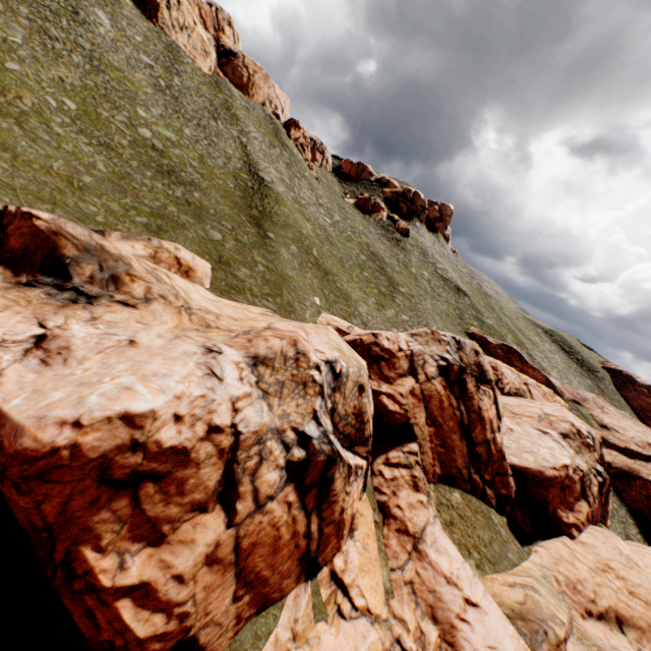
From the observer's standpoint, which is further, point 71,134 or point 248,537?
point 71,134

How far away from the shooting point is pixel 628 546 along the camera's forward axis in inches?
1043

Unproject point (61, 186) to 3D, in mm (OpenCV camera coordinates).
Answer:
(-16637, -8751, 20516)

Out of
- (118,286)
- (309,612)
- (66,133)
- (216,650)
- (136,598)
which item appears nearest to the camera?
(136,598)

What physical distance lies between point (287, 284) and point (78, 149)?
1801 cm

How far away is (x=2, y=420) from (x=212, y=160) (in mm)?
34064

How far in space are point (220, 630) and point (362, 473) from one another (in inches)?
319

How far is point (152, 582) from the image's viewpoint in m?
8.55

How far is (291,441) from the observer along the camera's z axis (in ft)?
39.1

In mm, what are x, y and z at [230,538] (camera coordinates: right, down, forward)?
(-2892, 6480, 9898)

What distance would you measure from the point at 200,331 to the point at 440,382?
1699 centimetres

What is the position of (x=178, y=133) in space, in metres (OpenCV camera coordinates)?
(-15.38, -20.06, 34.06)

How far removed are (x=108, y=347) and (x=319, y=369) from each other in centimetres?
817

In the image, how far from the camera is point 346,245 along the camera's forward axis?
4584cm

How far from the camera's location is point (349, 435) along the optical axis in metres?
15.9

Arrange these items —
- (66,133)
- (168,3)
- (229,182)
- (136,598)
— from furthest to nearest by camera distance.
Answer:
(168,3), (229,182), (66,133), (136,598)

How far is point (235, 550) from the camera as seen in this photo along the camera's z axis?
32.8 feet

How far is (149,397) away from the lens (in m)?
8.91

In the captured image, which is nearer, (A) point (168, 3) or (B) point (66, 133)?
(B) point (66, 133)

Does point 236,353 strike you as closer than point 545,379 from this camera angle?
Yes

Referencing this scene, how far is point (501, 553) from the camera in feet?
67.2

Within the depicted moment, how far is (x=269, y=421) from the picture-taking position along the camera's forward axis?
11727 mm

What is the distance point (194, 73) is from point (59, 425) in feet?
180
